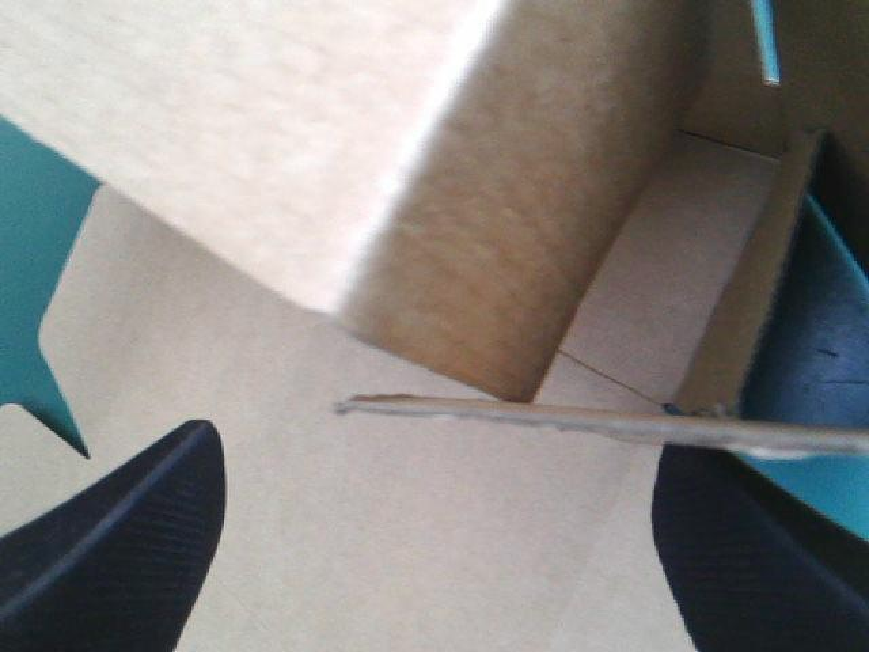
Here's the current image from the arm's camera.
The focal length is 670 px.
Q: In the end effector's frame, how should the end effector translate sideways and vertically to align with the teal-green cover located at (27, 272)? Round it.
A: The alignment correction needed for the teal-green cover located at (27, 272) in the gripper's own frame is 27 centimetres left and 7 centimetres down.
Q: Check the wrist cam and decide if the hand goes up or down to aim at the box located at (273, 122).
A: It's up.
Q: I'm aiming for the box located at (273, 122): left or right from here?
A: Left, as far as I can tell.
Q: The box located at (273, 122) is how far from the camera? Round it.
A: The box located at (273, 122) sits about 10 centimetres away.
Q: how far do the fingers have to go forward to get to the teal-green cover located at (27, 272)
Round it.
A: About 32 centimetres along the axis.
